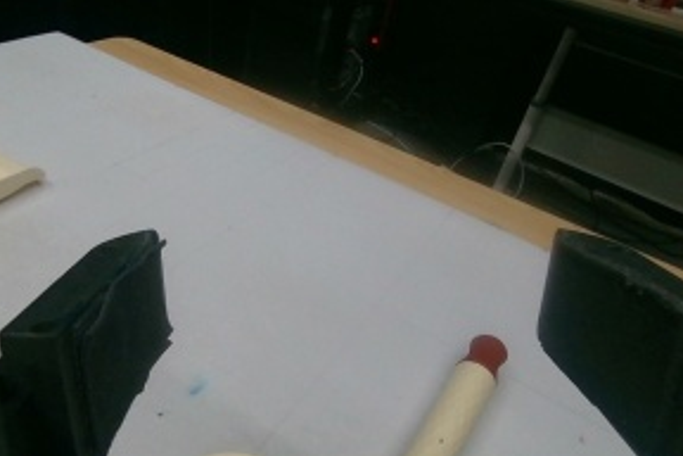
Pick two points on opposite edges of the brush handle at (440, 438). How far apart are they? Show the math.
Physical size ≈ 1.9 cm
Edge pixels: (422, 428), (459, 449)
Apparent size = √((459 − 422)² + (449 − 428)²) = 43 px
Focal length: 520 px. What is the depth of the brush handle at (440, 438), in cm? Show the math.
Distance from the camera = focal length × physical size ÷ apparent size = 520 × 1.9 ÷ 43 = 23.0 cm
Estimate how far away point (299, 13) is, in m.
1.479
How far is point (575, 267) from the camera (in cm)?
8.8
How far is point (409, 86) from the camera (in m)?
1.981
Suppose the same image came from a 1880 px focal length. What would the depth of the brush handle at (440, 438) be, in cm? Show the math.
Distance from the camera = focal length × physical size ÷ apparent size = 1880 × 1.9 ÷ 43 = 83.1 cm
